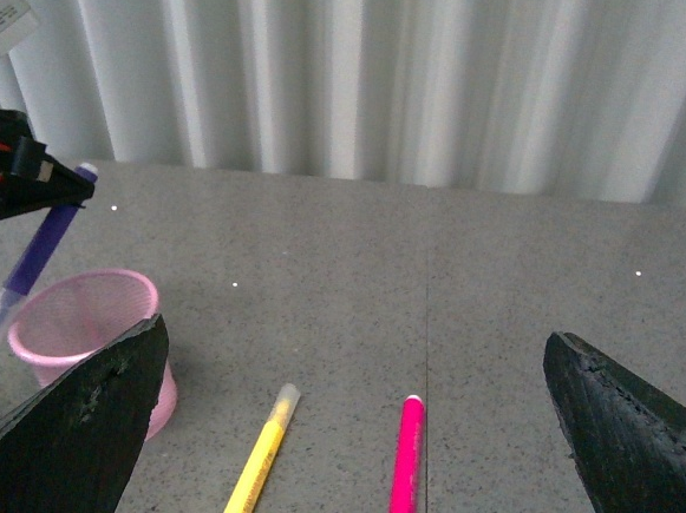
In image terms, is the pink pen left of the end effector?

No.

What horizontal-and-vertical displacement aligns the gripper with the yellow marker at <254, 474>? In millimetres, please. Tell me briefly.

Move 49 mm left and 210 mm down.

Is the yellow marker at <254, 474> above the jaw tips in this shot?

No.

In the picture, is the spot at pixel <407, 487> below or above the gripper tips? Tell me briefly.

In the picture, the spot at pixel <407, 487> is below the gripper tips.

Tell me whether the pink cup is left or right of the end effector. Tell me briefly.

Pretty sure it's left.

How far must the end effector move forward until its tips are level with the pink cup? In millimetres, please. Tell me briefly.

Around 196 mm forward.

